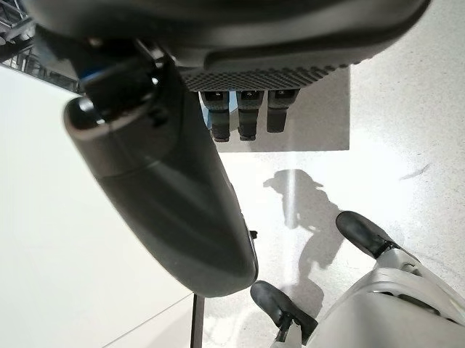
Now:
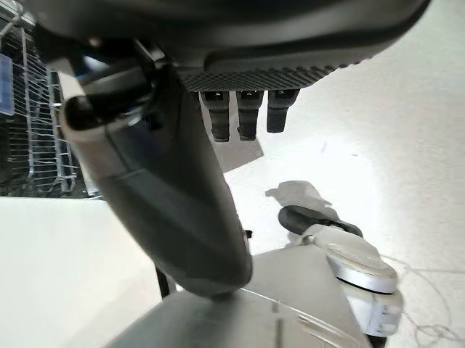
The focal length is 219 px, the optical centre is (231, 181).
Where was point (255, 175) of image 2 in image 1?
[331, 162]
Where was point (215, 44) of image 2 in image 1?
on the gripper
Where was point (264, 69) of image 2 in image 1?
on the gripper
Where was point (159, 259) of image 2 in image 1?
on the gripper
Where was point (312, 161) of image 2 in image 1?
[407, 170]
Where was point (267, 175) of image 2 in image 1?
[345, 167]
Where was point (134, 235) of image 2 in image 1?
on the gripper
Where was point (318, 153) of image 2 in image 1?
[419, 164]
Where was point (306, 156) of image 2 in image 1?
[403, 163]
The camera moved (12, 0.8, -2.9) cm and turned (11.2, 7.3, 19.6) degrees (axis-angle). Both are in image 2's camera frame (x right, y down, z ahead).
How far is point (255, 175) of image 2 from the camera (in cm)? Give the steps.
In image 1: (331, 162)
Lens distortion: small
Corrected for the turn = (331, 162) rotated by (-11.2, -7.3, -19.6) degrees = (294, 178)
Shift in x = 294 − 255 = 39 px
Pixels from centre = 294 − 231 = 63 px
Depth = (focal length × move right − pixels from centre × move ahead) ÷ shift = (219 × 12 − 63 × (-2.9)) ÷ 39 = (2628 − (-182.7)) ÷ 39 = 2810.7 ÷ 39 = 72.1 cm
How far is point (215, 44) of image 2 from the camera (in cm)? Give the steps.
In image 1: it moves with the camera, so can't triangulate
Estimated depth ≈ 4.9 cm
